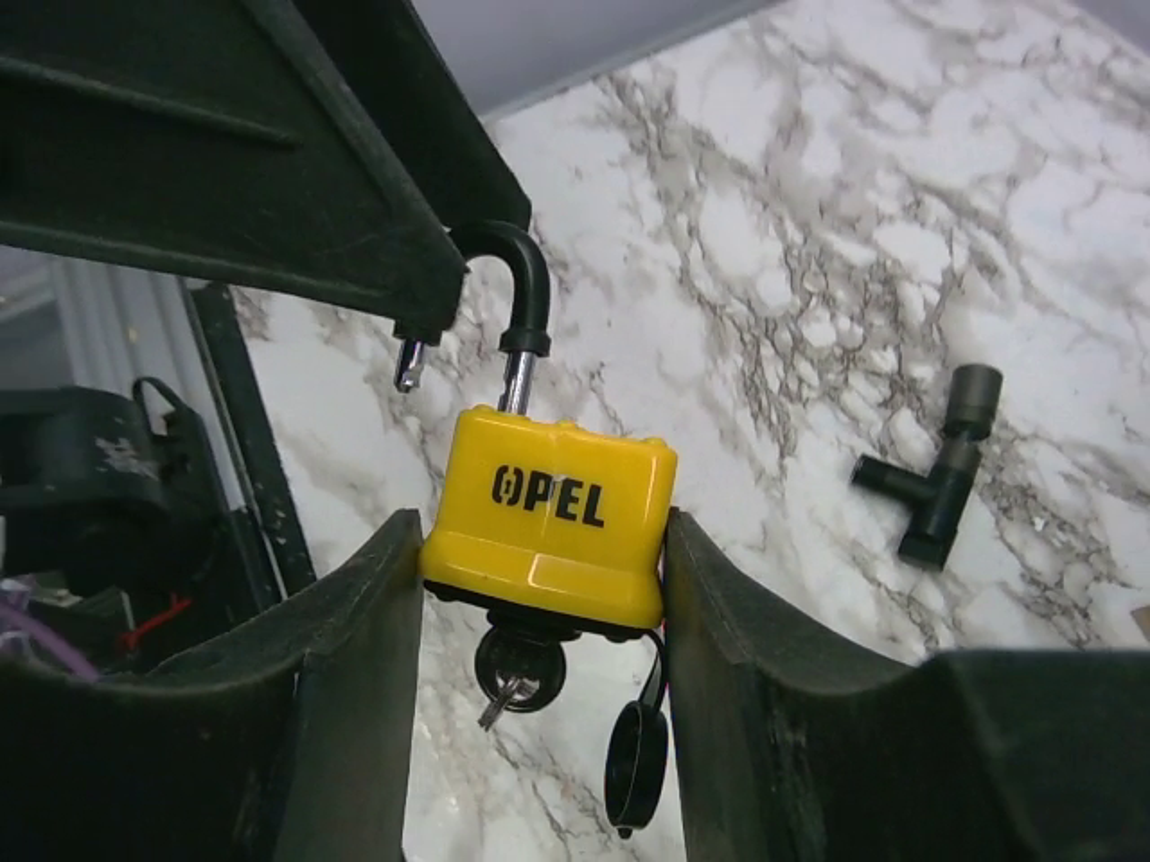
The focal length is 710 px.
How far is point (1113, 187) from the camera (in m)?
0.494
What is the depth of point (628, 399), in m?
0.461
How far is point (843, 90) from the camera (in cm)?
55.2
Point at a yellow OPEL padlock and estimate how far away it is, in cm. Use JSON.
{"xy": [548, 528], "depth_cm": 12.8}
